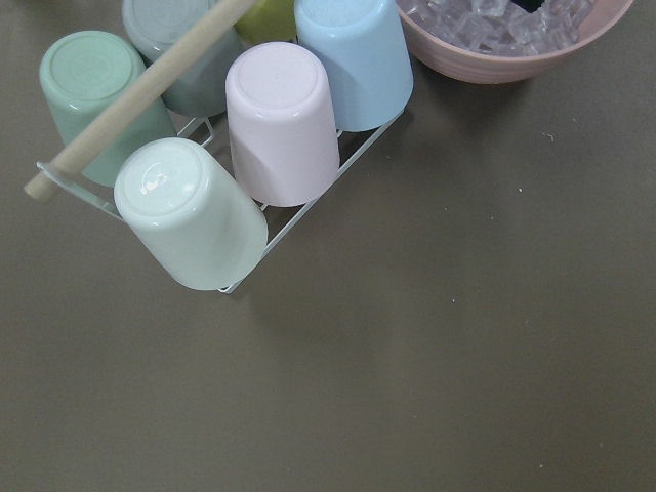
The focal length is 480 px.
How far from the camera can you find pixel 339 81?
11.66 inches

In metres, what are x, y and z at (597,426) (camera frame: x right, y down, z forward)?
(0.207, 0.138, 0.365)

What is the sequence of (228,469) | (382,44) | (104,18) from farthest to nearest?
(104,18) → (228,469) → (382,44)

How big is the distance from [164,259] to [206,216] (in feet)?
0.153

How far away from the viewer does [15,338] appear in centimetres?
41.1

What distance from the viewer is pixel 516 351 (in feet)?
1.251

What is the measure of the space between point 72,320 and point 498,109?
1.361ft

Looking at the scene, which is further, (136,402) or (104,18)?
(104,18)

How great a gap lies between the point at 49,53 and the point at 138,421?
0.281m

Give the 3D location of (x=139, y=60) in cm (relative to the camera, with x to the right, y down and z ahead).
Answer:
(-11.0, -11.0, 27.8)

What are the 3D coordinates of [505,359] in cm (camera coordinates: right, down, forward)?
(14.2, 8.9, 38.1)

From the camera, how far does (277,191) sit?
1.018 feet

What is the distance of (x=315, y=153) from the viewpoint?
292 millimetres

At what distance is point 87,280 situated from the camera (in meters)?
0.416

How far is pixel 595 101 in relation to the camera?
1.360 ft

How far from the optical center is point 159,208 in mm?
249

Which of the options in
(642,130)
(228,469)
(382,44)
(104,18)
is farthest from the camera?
(104,18)

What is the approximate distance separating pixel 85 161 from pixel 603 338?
38.8 cm

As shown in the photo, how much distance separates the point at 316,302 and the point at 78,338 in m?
0.206

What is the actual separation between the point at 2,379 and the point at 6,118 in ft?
0.793

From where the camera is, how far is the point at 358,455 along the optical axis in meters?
0.376

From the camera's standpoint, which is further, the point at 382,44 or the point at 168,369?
the point at 168,369

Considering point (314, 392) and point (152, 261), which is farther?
point (152, 261)
